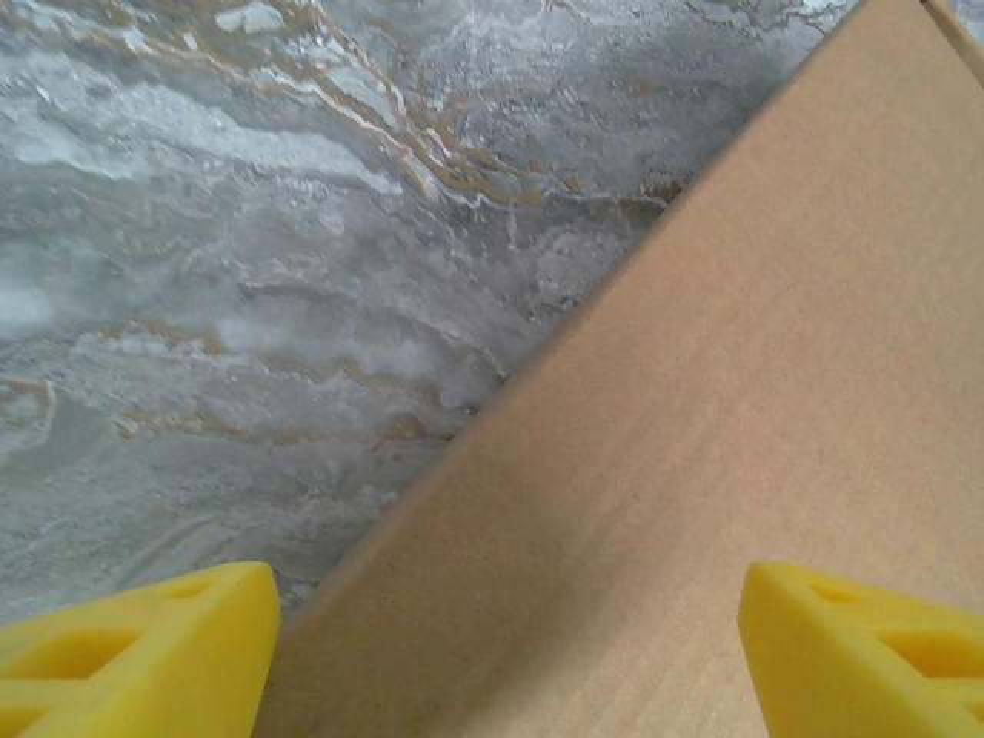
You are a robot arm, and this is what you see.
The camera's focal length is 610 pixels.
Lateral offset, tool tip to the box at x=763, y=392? Right: 5.7 cm
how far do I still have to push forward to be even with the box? 5.0 cm
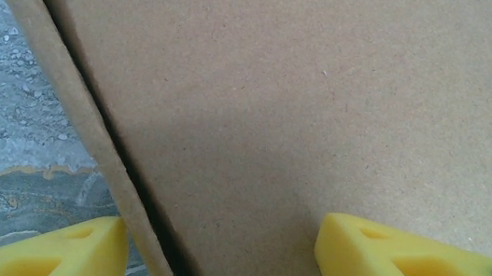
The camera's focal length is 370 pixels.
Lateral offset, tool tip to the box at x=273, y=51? Right: 1.3 cm
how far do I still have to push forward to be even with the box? 2.9 cm
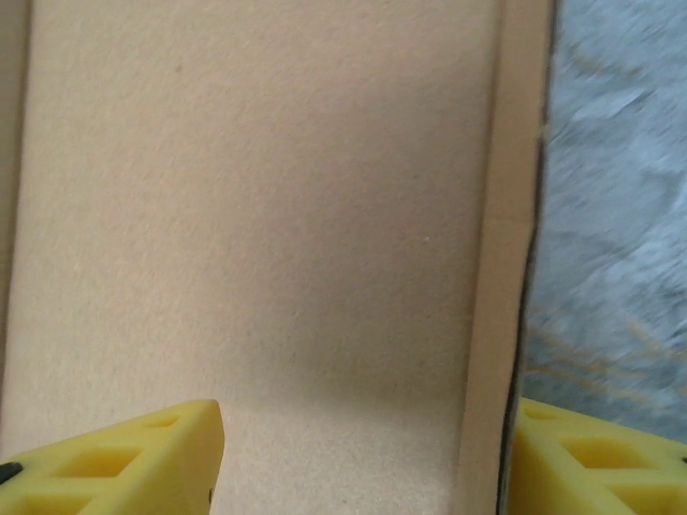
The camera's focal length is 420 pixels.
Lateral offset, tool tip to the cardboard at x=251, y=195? Left: 2.8 cm
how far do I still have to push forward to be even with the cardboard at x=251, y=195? 4.8 cm
